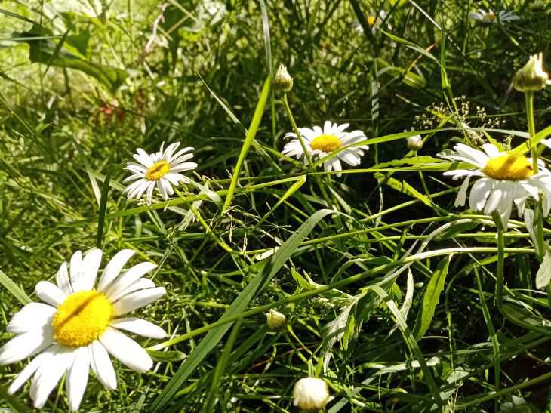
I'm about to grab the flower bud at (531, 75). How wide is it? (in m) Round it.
Something like 0.01 m.
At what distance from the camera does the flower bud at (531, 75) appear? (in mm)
Approximately 288 mm.
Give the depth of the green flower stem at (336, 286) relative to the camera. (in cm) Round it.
It's 30 cm away.
